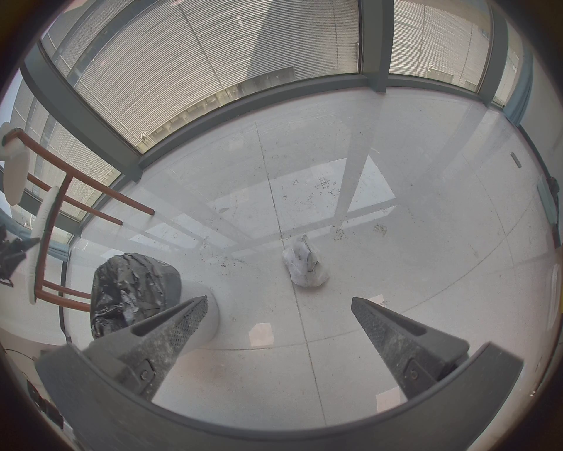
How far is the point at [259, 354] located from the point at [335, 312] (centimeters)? 20.7
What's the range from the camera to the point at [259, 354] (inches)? 11.6
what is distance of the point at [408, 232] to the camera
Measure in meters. 0.312
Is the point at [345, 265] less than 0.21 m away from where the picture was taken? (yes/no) no
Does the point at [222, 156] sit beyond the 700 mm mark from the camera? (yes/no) no
